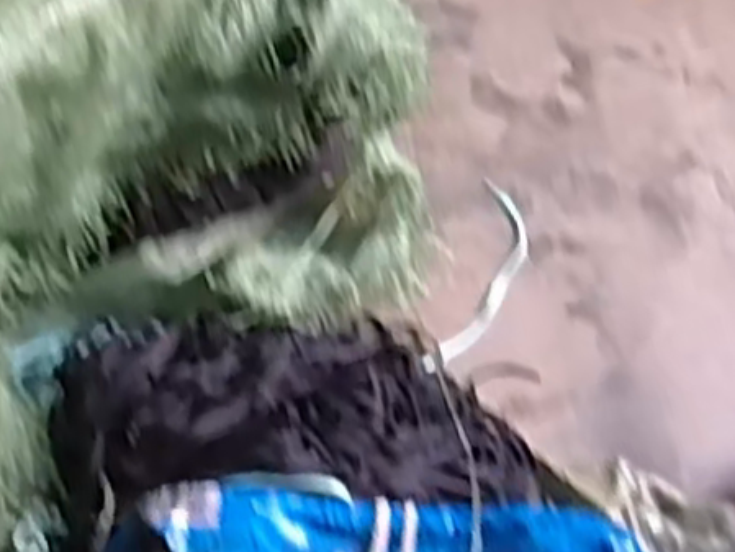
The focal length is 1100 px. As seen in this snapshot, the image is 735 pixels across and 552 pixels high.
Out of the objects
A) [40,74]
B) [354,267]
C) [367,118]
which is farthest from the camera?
[354,267]

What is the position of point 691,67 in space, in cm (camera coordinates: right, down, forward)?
(37.2, -23.9, 128.7)

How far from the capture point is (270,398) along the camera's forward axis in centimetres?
80.9

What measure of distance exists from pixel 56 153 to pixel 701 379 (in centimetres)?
61.7

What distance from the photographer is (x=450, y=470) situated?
0.844m

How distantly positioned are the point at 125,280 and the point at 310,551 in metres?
0.401

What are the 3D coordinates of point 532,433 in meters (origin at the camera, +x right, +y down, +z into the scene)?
(0.143, 0.137, 0.968)

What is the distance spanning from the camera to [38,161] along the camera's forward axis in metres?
0.799

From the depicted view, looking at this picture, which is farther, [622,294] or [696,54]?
[696,54]

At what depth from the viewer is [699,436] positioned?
3.270 ft

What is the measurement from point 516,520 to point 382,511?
0.089 m

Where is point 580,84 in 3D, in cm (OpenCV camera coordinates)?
(24.0, -21.7, 125.9)

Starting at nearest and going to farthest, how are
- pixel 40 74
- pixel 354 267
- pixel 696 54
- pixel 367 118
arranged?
1. pixel 40 74
2. pixel 367 118
3. pixel 354 267
4. pixel 696 54

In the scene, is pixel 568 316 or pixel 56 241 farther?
pixel 568 316

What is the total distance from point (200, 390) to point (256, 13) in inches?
11.54

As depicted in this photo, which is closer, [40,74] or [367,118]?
[40,74]

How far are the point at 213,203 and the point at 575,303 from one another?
360mm

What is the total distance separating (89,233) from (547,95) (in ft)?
1.893

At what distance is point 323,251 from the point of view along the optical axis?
1.010 metres

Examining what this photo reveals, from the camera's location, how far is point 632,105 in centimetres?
124.6

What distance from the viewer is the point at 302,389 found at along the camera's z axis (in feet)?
2.783

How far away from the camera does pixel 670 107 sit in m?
1.238

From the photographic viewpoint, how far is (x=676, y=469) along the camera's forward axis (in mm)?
976
